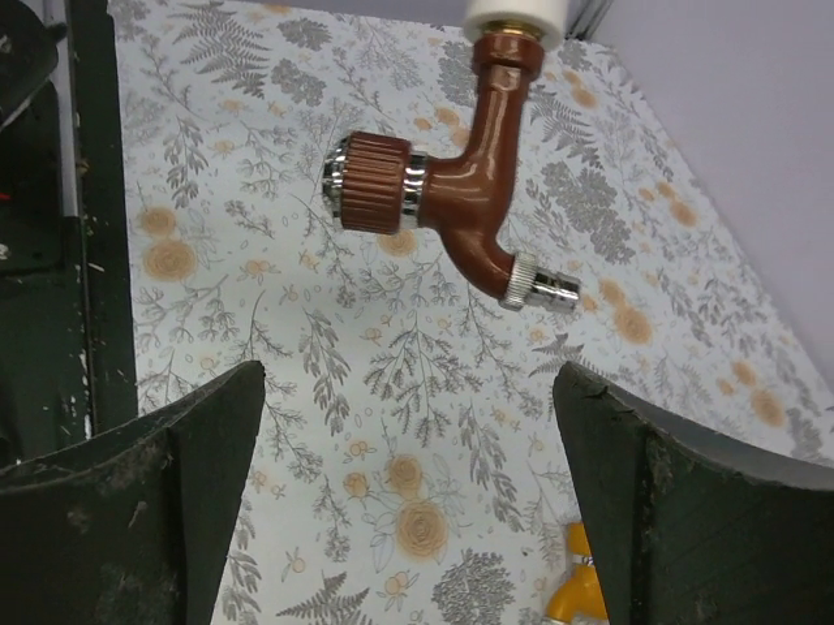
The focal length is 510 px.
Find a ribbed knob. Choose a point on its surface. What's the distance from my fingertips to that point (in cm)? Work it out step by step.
Where the fingertips would meet: at (407, 374), depth ~ 14.9 cm
Ribbed knob: at (374, 163), depth ~ 18.5 cm
Forward = object depth - fingertip depth = 18.5 - 14.9 = 3.6 cm
Right of the fingertips ~ -1.2 cm
Down from the fingertips ~ -7.2 cm
Distance = sqrt(forward**2 + right**2 + down**2) = sqrt(3.6**2 + (-1.2)**2 + (-7.2)**2) = 8.1 cm
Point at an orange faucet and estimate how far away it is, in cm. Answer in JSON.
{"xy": [580, 593], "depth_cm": 36.6}
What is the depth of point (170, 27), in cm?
53.7
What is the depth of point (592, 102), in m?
0.72
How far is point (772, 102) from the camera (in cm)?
60.9
